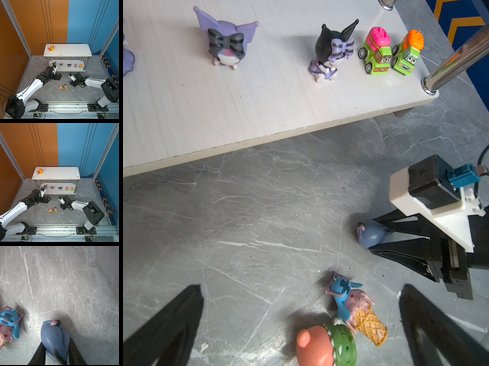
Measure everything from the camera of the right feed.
How far in front of the tool tip does the pink car at pixel 375,46 sit along the gripper's axis, ignoring sideways offset?
Close to 251 millimeters.
Relative to the hand, does the pink car at pixel 375,46 fall on the left or right?
Confirmed: right.
